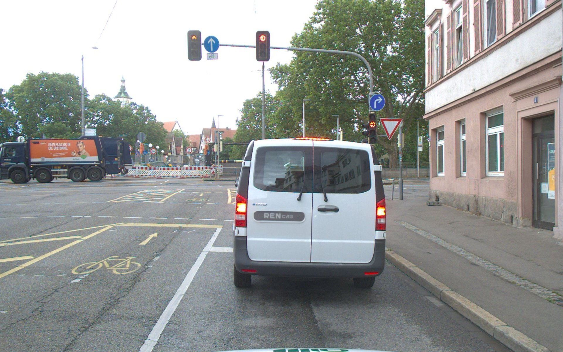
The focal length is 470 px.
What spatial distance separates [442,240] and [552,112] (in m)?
3.65

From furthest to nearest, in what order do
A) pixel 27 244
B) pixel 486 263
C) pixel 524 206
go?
pixel 524 206 → pixel 27 244 → pixel 486 263

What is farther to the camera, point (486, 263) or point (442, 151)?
point (442, 151)

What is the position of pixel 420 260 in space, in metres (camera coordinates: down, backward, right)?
(1.34, -7.61, 2.16)

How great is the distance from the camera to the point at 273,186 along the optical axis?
5483 mm

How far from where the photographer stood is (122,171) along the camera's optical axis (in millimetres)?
39678

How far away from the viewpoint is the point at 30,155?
123 feet

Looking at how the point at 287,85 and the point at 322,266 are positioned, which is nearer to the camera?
the point at 322,266

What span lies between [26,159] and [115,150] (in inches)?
260

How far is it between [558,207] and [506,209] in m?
2.49

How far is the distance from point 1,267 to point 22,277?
880 millimetres

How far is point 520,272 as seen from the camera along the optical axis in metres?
7.08

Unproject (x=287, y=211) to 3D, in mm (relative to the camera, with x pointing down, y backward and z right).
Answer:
(415, -5444, 11)

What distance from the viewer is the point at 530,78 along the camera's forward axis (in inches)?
435

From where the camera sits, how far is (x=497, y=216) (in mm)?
12894

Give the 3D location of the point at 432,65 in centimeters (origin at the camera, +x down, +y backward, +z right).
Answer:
(-405, -1878, 581)

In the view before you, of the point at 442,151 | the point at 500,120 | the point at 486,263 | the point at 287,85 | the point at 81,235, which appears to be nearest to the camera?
the point at 486,263

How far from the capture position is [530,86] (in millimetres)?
10768

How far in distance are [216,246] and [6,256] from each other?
3.58 meters

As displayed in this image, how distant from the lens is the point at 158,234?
34.5 feet

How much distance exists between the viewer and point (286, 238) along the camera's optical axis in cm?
545

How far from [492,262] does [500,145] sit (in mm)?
6313

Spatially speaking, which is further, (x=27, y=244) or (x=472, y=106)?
(x=472, y=106)
